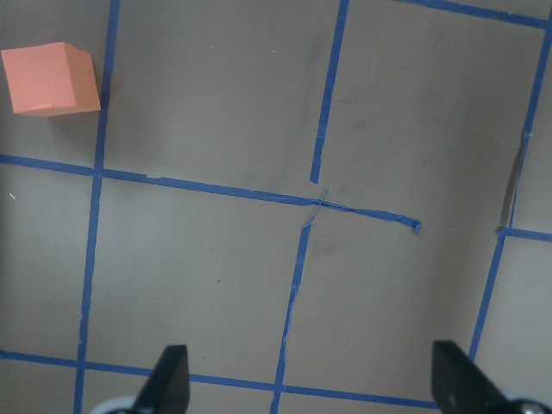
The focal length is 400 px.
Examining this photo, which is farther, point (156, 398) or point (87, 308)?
point (87, 308)

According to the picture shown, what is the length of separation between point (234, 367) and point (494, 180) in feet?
1.27

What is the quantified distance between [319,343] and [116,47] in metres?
0.42

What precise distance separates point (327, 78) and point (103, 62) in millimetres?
245

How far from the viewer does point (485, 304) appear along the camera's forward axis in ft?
1.64

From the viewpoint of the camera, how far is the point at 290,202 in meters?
0.47

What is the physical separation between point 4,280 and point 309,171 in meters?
0.38

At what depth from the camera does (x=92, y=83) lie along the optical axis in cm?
42.7

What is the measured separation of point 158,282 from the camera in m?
0.48

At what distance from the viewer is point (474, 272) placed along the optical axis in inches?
19.33

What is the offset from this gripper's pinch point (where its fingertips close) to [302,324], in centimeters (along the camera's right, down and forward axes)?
(1.9, 8.6, 33.3)

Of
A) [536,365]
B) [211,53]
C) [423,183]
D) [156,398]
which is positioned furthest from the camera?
[536,365]

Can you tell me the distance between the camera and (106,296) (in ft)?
1.57

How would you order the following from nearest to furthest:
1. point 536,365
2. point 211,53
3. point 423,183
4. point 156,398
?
1. point 156,398
2. point 211,53
3. point 423,183
4. point 536,365

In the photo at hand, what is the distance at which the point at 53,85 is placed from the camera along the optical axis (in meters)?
0.38

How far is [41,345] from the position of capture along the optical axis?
48.4 centimetres

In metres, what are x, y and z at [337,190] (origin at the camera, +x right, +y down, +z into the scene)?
(0.071, -0.021, 0.467)

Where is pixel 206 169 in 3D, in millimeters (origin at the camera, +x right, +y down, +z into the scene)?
(-81, -44, 457)

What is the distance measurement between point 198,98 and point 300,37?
0.13 meters

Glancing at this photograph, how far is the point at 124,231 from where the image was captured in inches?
18.32

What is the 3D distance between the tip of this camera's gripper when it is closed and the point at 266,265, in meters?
0.32

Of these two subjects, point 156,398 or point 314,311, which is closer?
point 156,398

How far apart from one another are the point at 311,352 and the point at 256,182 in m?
0.22

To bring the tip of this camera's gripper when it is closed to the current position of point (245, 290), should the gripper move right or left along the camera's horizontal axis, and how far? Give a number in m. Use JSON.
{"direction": "left", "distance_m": 0.051}

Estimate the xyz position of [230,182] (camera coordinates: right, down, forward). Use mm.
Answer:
(-53, -30, 461)

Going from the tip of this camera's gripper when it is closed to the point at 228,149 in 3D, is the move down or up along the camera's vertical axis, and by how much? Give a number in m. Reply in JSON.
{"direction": "up", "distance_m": 0.124}

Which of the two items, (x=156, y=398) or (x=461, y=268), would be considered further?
(x=461, y=268)
